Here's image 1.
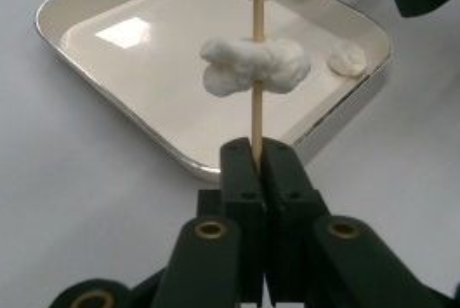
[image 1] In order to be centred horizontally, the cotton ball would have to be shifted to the left.
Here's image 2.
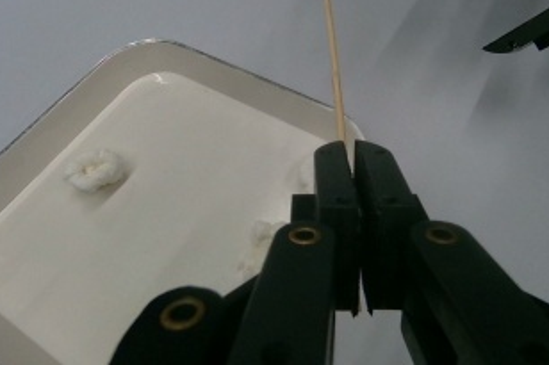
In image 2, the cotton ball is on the left.
